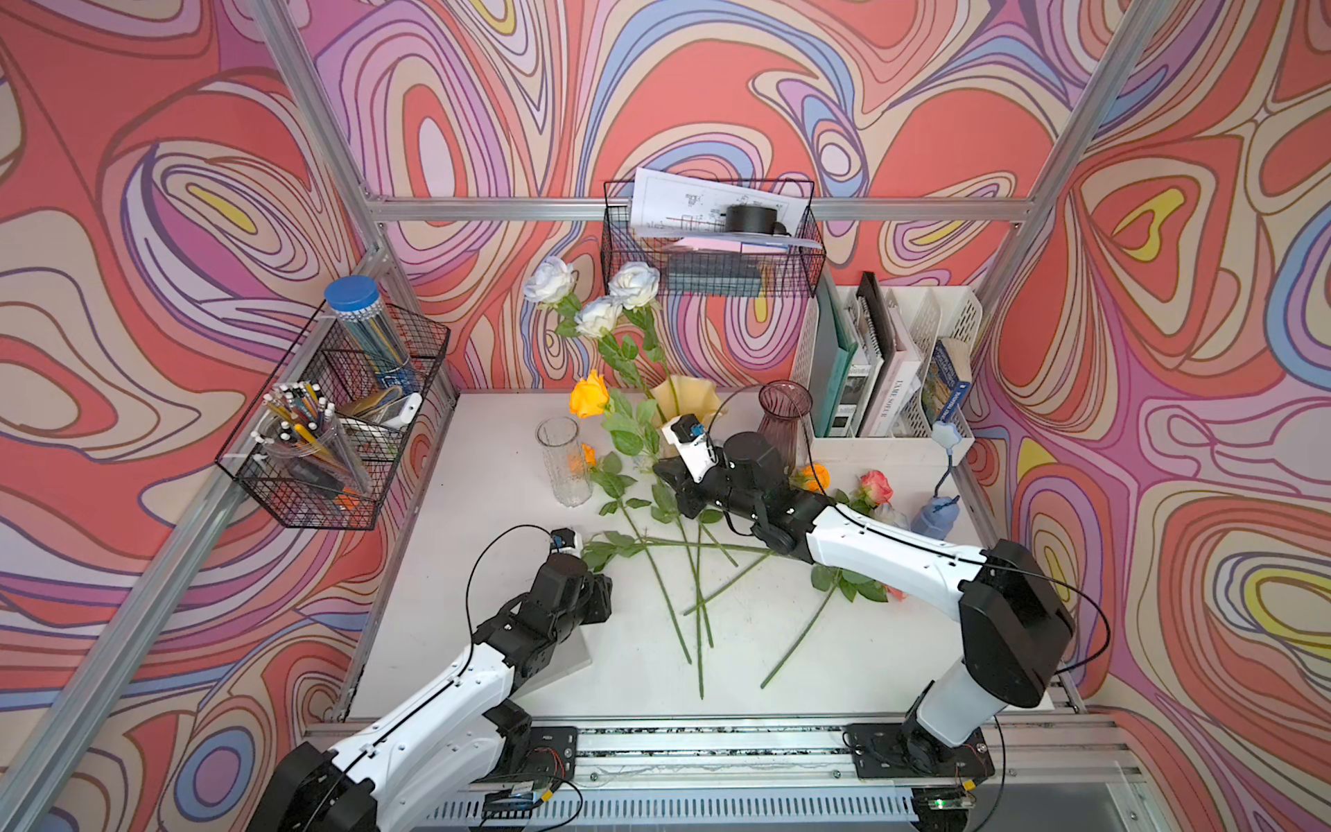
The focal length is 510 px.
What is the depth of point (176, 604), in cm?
53.8
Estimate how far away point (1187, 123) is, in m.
0.66
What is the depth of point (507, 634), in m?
0.61
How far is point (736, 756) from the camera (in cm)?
76.0
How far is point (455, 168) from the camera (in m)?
0.88
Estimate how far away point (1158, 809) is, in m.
0.71
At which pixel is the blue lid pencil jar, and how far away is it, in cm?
(357, 299), 70.1 cm
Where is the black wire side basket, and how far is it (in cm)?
(319, 446), 62.5 cm
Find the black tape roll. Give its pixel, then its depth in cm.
(763, 218), 83.7 cm
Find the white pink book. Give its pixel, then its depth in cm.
(902, 365), 89.3 cm
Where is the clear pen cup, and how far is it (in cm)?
(297, 426), 57.6 cm
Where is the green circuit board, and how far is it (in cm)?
(506, 803), 73.4 cm
